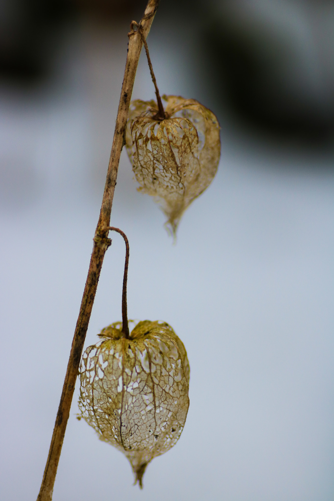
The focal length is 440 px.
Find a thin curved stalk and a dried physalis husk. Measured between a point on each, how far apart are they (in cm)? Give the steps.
Thin curved stalk: pixel (124, 283), depth ≈ 12.9 cm
Dried physalis husk: pixel (135, 391), depth ≈ 12.6 cm
Gap in the image plane ≈ 3.1 cm
Depth gap = 12.9 − 12.6 = 0.3 cm
Distance = √(gap in the image plane² + depth gap²) = √(3.1² + 0.3²) = 3.1 cm
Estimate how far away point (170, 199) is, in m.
0.151
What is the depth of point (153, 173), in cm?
13.9
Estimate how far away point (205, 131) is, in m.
0.147
